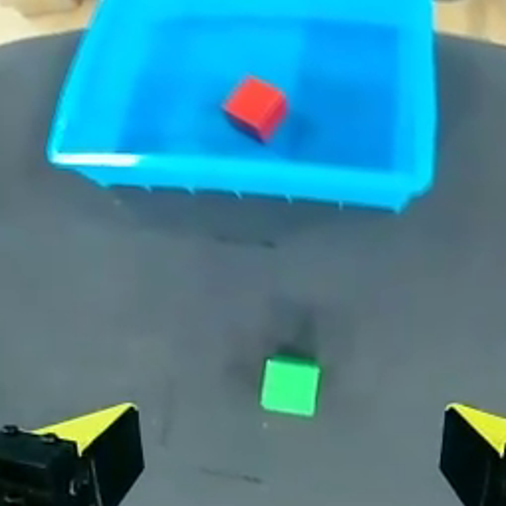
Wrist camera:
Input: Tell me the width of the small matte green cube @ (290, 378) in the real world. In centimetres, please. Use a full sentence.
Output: The real-world width of the small matte green cube @ (290, 378) is close to 3.2 centimeters.
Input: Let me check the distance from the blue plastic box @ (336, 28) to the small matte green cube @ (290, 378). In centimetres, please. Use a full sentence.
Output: From the blue plastic box @ (336, 28) to the small matte green cube @ (290, 378) it is 25.4 centimeters.
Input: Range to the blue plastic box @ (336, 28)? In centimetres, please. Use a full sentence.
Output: Looking through the camera, the blue plastic box @ (336, 28) is about 28.7 centimeters away.
